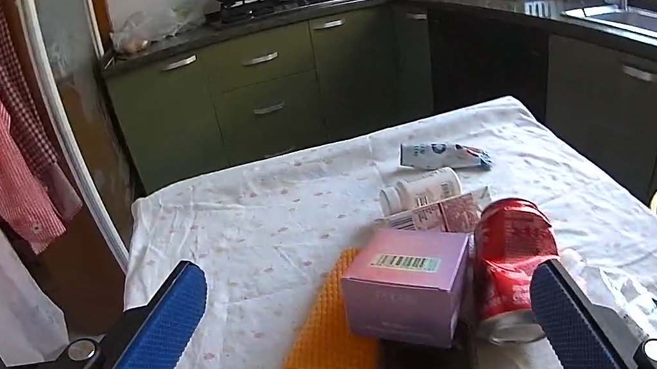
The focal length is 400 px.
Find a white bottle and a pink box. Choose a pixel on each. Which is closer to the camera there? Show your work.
White bottle: at (438, 184), depth ~ 42.4 cm
Pink box: at (403, 284), depth ~ 25.0 cm
Compare the depths: 25.0 < 42.4
Closer to the camera: pink box
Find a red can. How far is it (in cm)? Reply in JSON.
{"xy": [514, 237], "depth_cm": 29.1}
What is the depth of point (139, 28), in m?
1.500
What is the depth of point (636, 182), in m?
0.883
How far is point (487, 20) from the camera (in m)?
1.215
